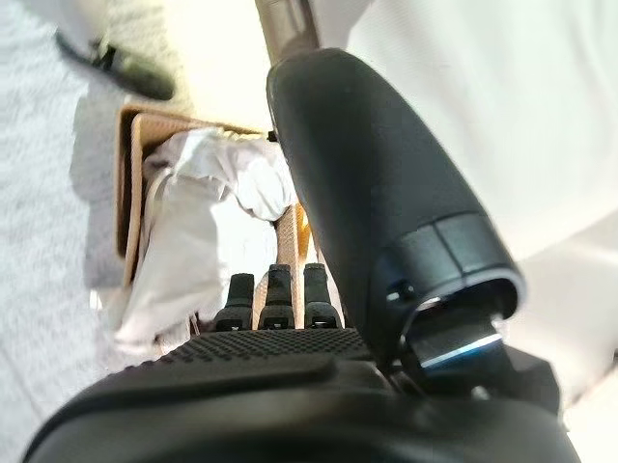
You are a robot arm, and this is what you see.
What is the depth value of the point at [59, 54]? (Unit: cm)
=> It's about 65.3 centimetres away.
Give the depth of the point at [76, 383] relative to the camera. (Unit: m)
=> 0.893 metres from the camera.
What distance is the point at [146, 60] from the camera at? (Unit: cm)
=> 73.5 centimetres from the camera.
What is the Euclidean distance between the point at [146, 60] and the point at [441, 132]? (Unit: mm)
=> I'd say 719 millimetres.
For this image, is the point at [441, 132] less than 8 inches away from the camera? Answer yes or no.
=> no
